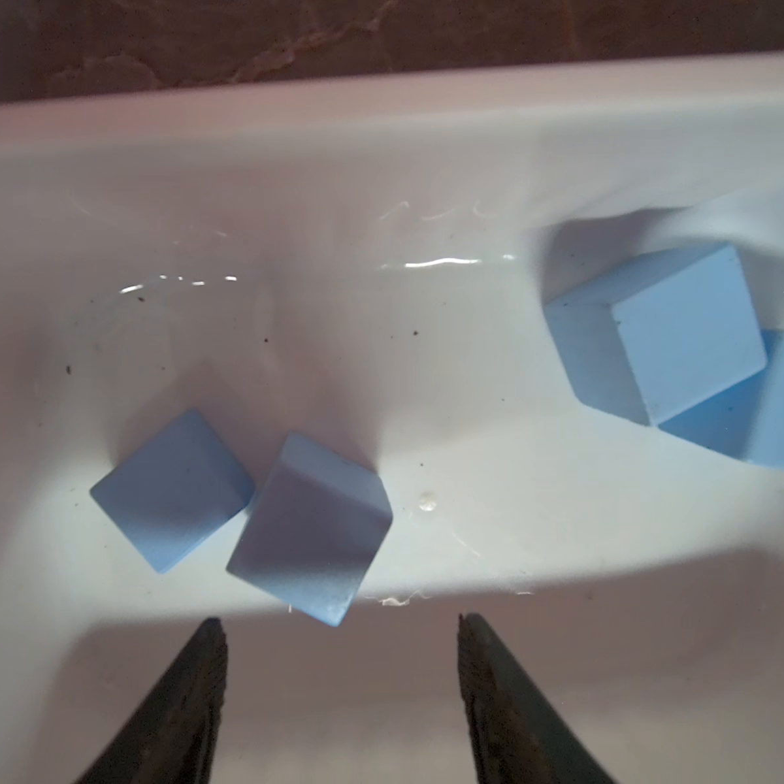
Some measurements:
Does hugging the left side of the frame give less or more clearance from the blue cube at (654, 330) than hugging the right side?
1: more
2: less
1: more
If I flick the blue cube at (654, 330) sideways toward whichever left-or-right border of the image is farthest, does it go left or right?
1: right
2: left
2: left
